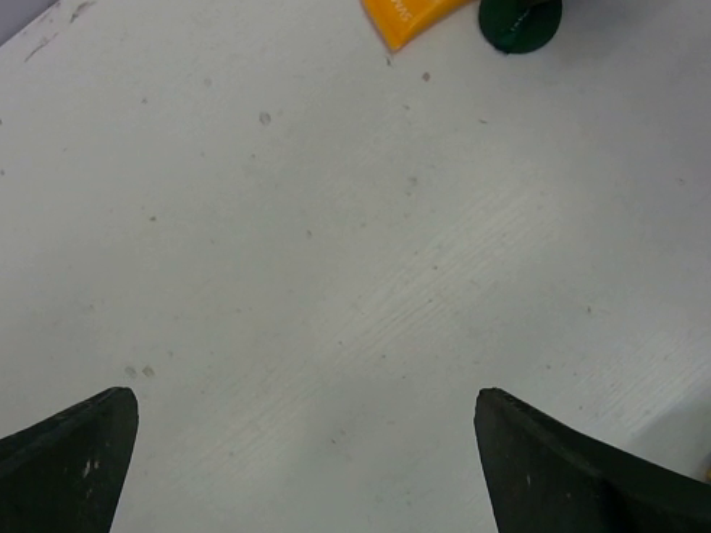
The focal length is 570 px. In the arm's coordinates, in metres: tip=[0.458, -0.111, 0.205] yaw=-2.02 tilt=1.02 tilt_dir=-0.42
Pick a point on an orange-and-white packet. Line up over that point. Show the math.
Orange-and-white packet: pixel (403, 10)
Going straight down, the gripper lands at: (335, 408)
Offset right in the picture ≈ 0.047 m
Offset up in the picture ≈ 0.251 m
Picture right, in the arm's axes = (cos(yaw), sin(yaw)) = (cos(-2.02), sin(-2.02)) = (-0.434, -0.901)
Picture up, in the arm's axes = (-sin(yaw), cos(yaw)) = (0.901, -0.434)
Move = offset right * picture right + offset up * picture up = 0.047 * (-0.434, -0.901) + 0.251 * (0.901, -0.434) = (0.206, -0.151) m
Goal = tip + move = (0.458, -0.111) + (0.206, -0.151) = (0.664, -0.262) m
Distance to move = sqrt(0.206^2 + (-0.151)^2) = 0.255 m
Lined up before moving (within 0.02 m)? 0.255 >= 0.02, so no
